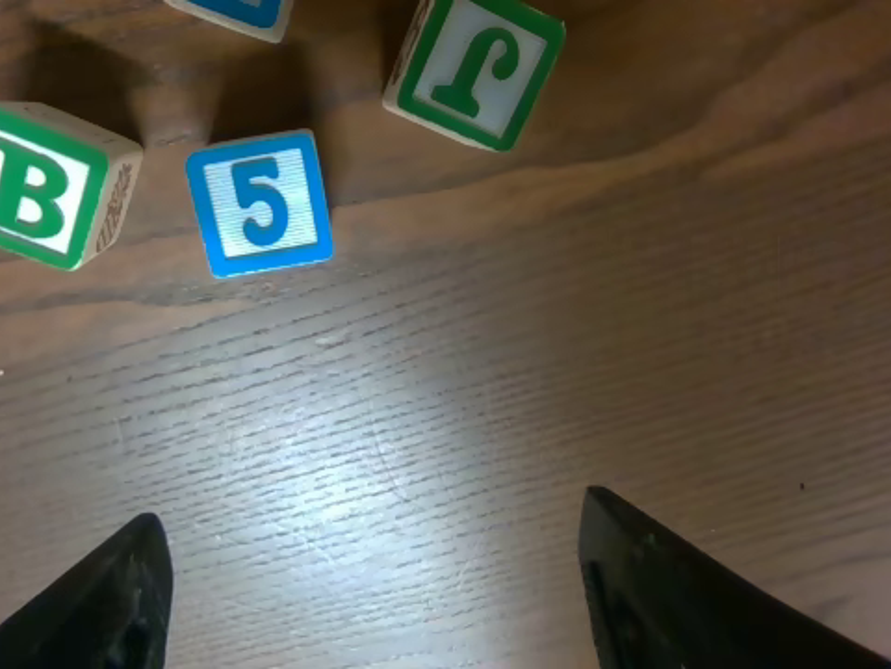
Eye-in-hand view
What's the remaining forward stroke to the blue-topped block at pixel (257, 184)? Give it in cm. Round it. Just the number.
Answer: 7
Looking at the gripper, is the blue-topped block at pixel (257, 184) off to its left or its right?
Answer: left
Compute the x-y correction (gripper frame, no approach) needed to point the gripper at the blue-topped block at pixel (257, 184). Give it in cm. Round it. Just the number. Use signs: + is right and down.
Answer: [-2, -4]
